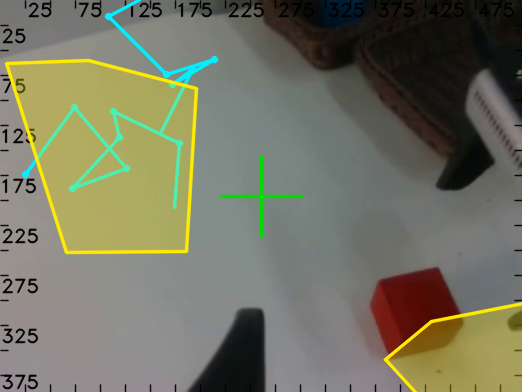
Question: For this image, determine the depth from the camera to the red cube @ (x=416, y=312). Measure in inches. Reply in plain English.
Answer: From where the picture was taken, the red cube @ (x=416, y=312) is about 14.8 in away.

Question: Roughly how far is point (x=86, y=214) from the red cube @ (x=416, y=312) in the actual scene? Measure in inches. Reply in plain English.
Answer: The segment joining point (x=86, y=214) and the red cube @ (x=416, y=312) has a length of 12.7 in.

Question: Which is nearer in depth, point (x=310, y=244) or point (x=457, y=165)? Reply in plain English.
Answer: Between point (x=457, y=165) and point (x=310, y=244), the nearer to the camera turns out to be point (x=457, y=165).

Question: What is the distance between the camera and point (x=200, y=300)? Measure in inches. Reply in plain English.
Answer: The camera sees point (x=200, y=300) at a depth of 17.3 in.

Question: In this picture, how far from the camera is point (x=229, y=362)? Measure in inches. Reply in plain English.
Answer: Measured from the camera, point (x=229, y=362) is 3.4 in away.

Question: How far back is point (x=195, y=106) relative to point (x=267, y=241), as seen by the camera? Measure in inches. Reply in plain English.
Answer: Compared with point (x=267, y=241), point (x=195, y=106) is farther from the lens by 4.3 in.

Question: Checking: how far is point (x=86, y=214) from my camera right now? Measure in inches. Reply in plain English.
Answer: Relative to the camera, point (x=86, y=214) sits at a depth of 19.6 in.

